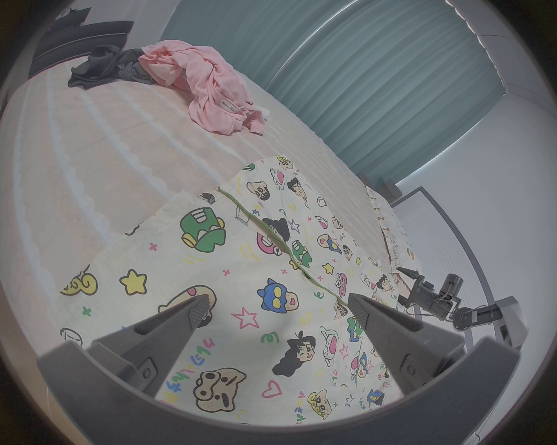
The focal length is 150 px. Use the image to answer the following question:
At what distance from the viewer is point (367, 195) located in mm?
962

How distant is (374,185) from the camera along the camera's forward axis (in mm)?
1522

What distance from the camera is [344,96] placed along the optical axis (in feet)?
3.301

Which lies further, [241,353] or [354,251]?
[354,251]

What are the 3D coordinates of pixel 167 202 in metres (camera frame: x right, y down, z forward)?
(-0.123, -0.022, 0.144)

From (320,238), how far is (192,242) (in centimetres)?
22.3

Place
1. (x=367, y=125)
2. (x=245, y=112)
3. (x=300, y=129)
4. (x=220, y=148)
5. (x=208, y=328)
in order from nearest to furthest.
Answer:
(x=208, y=328) → (x=220, y=148) → (x=245, y=112) → (x=300, y=129) → (x=367, y=125)

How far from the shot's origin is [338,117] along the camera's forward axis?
3.747ft

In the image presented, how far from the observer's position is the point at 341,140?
128.1 centimetres

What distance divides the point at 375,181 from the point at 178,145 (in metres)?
1.842

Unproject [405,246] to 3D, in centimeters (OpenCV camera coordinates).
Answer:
(62.2, 12.0, 59.3)

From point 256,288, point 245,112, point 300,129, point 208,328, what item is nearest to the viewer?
point 208,328

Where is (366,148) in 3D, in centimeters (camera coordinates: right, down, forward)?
(88.2, -73.5, 127.1)

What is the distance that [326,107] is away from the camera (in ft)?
3.654

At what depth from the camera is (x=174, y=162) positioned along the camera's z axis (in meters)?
0.173

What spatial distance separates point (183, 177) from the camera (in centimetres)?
17.2

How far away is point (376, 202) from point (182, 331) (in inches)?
44.52

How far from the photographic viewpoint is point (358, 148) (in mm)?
1292

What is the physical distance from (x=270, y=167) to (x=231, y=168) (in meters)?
0.095

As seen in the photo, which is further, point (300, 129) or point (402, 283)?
point (300, 129)

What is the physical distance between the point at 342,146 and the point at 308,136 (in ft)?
2.467

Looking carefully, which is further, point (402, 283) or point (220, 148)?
point (402, 283)

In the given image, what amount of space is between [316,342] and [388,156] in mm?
1752
